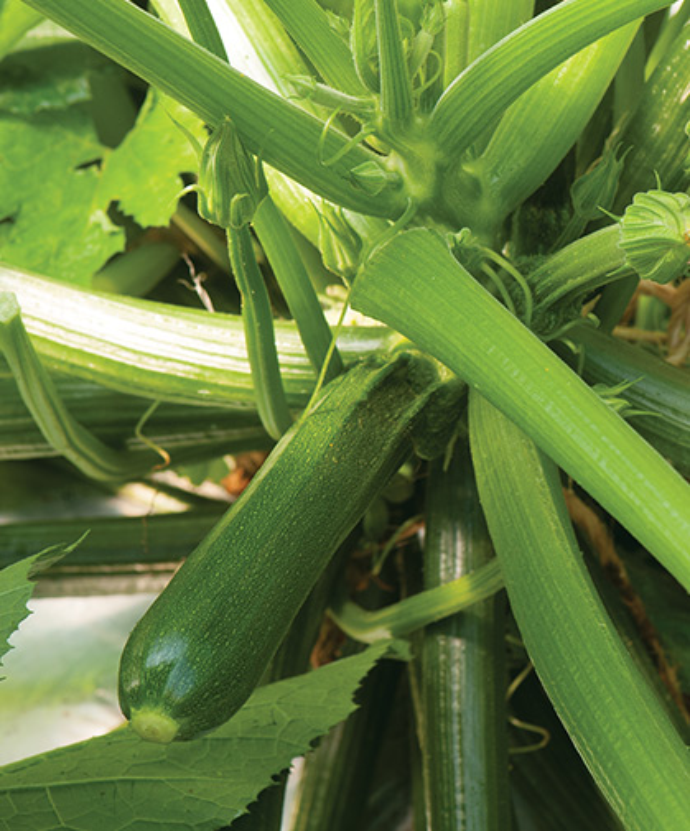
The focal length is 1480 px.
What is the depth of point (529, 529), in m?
0.56
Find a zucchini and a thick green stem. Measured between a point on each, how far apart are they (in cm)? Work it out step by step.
Zucchini: at (267, 553), depth ≈ 55.5 cm
Thick green stem: at (259, 334), depth ≈ 58.6 cm
Difference in the image plane ≈ 8.4 cm
Depth difference = 58.6 − 55.5 = 3.1 cm
Straight-line distance = √(difference in the image plane² + depth difference²) = √(8.4² + 3.1²) = 9.0 cm
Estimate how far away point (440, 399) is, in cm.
61.7
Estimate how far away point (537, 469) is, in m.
0.57
